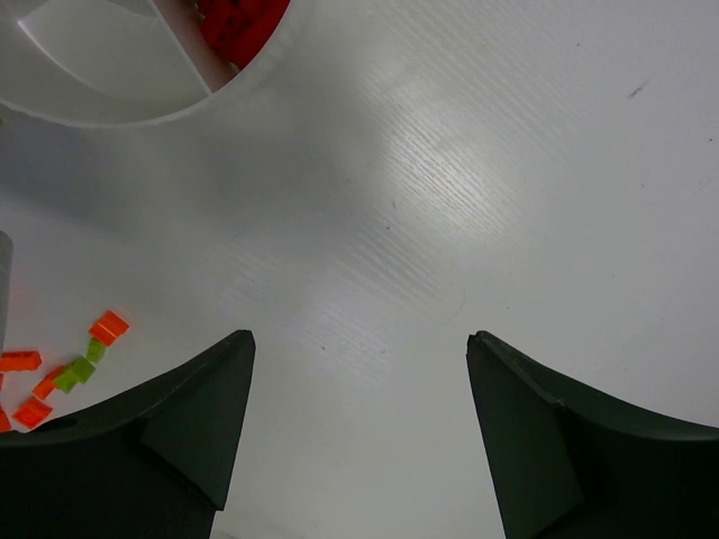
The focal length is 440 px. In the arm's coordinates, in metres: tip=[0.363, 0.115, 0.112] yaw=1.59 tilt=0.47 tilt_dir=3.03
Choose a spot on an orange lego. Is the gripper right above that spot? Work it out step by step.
Orange lego: pixel (110, 326)
Going straight down, the gripper lands at: (346, 230)
Offset right in the picture ≈ -0.150 m
Offset up in the picture ≈ -0.058 m
Picture right, in the arm's axes = (cos(yaw), sin(yaw)) = (cos(1.59), sin(1.59)) = (-0.019, 1.000)
Picture up, in the arm's axes = (-sin(yaw), cos(yaw)) = (-1.000, -0.019)
Move = offset right × picture right + offset up × picture up = -0.150 × (-0.019, 1.000) + (-0.058) × (-1.000, -0.019) = (0.061, -0.149) m
Target = tip + move = (0.363, 0.115) + (0.061, -0.149) = (0.424, -0.034) m
Distance to move = √(0.061² + (-0.149)²) = 0.161 m
Lined up (within 0.02 m)? 0.161 ≥ 0.02, so no
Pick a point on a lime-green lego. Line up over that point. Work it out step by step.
Lime-green lego: pixel (96, 348)
Going straight down, the gripper lands at: (346, 230)
Offset right in the picture ≈ -0.160 m
Offset up in the picture ≈ -0.072 m
Picture right, in the arm's axes = (cos(yaw), sin(yaw)) = (cos(1.59), sin(1.59)) = (-0.019, 1.000)
Picture up, in the arm's axes = (-sin(yaw), cos(yaw)) = (-1.000, -0.019)
Move = offset right × picture right + offset up × picture up = -0.160 × (-0.019, 1.000) + (-0.072) × (-1.000, -0.019) = (0.075, -0.159) m
Target = tip + move = (0.363, 0.115) + (0.075, -0.159) = (0.438, -0.044) m
Distance to move = √(0.075² + (-0.159)²) = 0.176 m
Lined up to begin with (within 0.02 m)? 0.176 ≥ 0.02, so no
